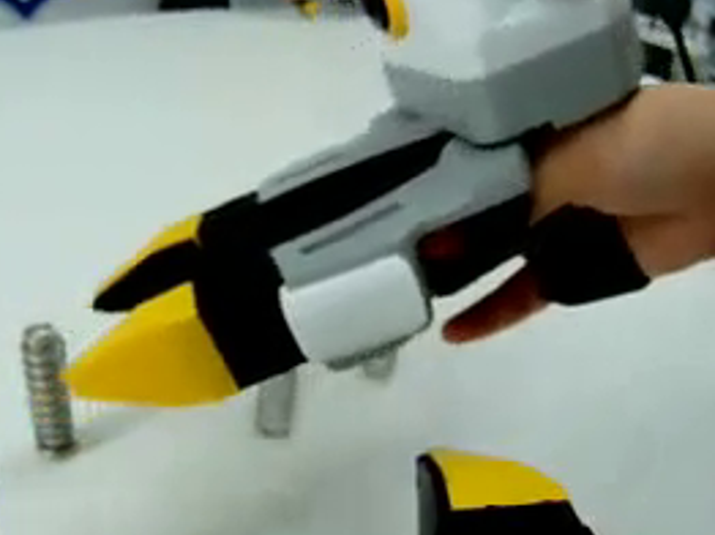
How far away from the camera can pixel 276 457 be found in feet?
0.721

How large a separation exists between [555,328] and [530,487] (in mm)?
242

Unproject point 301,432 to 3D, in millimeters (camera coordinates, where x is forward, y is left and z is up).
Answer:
(233, 20, -68)

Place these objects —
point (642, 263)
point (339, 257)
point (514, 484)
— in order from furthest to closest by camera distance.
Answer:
1. point (642, 263)
2. point (339, 257)
3. point (514, 484)

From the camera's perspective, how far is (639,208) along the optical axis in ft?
0.497

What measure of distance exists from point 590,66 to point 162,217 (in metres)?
0.300

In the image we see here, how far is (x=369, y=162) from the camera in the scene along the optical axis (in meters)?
0.181

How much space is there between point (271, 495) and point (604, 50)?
0.588 ft

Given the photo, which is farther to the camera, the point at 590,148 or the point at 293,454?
the point at 293,454

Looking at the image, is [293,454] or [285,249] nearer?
[285,249]

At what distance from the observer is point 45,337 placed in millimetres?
167

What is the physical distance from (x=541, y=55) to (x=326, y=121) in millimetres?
490

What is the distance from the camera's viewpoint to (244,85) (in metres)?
0.681

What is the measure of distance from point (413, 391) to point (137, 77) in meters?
0.570

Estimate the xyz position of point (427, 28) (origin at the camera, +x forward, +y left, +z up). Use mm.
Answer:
(131, -19, 56)

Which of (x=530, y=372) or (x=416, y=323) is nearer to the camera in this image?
(x=416, y=323)

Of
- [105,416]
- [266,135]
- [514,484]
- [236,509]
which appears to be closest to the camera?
[514,484]

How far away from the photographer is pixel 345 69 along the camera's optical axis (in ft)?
2.758

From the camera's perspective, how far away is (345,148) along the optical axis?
0.195 meters

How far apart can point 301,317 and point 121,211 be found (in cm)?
27.4

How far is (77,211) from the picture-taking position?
349mm

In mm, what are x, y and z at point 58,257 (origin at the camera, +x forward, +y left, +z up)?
(301, 170, 3)

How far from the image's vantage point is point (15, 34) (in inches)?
33.54
